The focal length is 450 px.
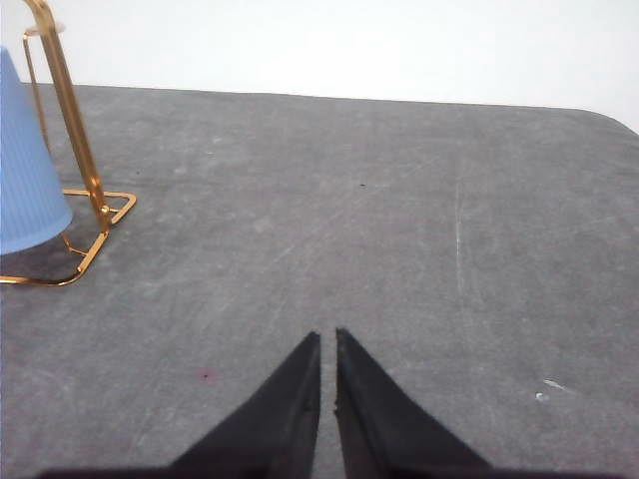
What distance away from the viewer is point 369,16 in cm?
62.7

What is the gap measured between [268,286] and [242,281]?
0.019 metres

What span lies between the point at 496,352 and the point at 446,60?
505mm

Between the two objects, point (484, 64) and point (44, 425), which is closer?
point (44, 425)

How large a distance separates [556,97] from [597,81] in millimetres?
58

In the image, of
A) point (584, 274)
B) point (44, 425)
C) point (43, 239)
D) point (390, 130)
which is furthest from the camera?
point (390, 130)

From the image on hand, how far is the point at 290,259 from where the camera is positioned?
34.4cm

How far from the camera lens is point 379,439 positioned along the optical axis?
7.4cm

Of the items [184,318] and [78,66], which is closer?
[184,318]

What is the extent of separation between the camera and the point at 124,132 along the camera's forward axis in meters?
0.542

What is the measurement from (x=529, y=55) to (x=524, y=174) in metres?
0.257

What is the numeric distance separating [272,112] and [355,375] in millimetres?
571

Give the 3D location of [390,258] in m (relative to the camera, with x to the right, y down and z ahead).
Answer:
(0.049, 0.016, 0.351)

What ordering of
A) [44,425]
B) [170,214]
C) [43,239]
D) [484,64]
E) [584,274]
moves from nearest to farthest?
[44,425], [43,239], [584,274], [170,214], [484,64]

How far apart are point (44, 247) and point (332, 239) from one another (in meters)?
0.220

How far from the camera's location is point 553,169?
0.502 m

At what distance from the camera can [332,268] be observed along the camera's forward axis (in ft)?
1.105

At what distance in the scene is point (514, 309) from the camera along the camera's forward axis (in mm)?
307

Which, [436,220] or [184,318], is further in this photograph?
[436,220]

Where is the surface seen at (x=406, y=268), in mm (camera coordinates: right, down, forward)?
(59, 23, 340)

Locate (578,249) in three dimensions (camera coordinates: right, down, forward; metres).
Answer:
(0.204, 0.010, 0.370)

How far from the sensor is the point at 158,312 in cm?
29.1

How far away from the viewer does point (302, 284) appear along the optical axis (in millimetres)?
320
